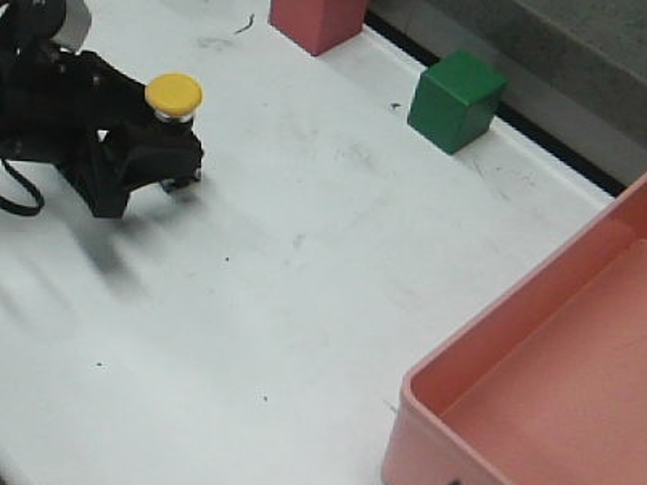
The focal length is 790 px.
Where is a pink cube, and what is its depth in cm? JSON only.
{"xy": [317, 18], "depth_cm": 65.2}
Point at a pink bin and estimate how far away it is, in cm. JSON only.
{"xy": [589, 406], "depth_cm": 49.7}
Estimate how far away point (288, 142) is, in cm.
62.2
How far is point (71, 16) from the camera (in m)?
0.445
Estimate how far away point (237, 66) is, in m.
0.666
